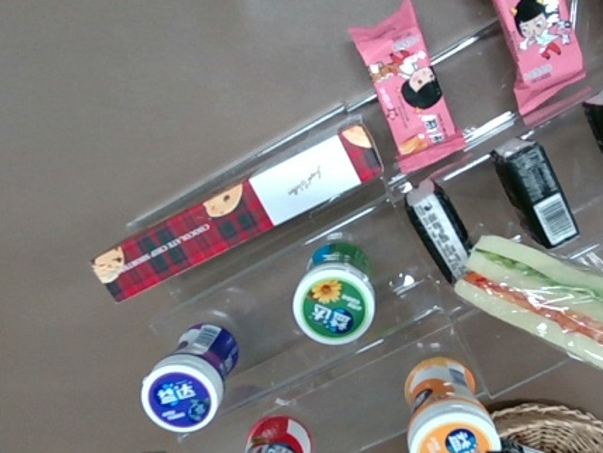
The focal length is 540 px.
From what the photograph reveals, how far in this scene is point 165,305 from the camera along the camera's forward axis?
562 millimetres

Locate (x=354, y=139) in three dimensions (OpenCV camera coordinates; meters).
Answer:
(0.039, -0.062, 0.393)

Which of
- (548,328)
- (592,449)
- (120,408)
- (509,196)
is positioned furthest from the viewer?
(120,408)

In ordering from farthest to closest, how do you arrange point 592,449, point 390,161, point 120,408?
point 120,408
point 592,449
point 390,161

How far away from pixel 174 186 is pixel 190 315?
12.5 centimetres

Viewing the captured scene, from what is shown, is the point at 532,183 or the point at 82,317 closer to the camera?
the point at 532,183

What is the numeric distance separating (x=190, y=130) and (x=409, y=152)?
210 mm

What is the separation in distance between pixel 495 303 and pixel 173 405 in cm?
23.6

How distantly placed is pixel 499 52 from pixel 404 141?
0.132 metres

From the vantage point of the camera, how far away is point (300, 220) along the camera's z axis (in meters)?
0.495

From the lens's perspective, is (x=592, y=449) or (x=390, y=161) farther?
(x=592, y=449)

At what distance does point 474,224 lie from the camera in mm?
470

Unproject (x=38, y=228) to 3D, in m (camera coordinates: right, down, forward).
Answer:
(-0.255, 0.003, 0.563)

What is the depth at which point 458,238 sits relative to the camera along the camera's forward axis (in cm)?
36.8

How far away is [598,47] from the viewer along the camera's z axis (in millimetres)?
455

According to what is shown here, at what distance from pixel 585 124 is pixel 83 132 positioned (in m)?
0.461

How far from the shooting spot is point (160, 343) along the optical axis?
1.878ft

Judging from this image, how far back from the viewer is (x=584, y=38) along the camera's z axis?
457 millimetres

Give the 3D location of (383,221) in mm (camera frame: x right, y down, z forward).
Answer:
(74, -4, 488)

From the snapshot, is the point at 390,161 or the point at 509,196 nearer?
the point at 509,196

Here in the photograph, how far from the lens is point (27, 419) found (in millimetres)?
610

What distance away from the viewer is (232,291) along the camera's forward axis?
0.482 m

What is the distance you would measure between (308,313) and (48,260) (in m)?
0.328
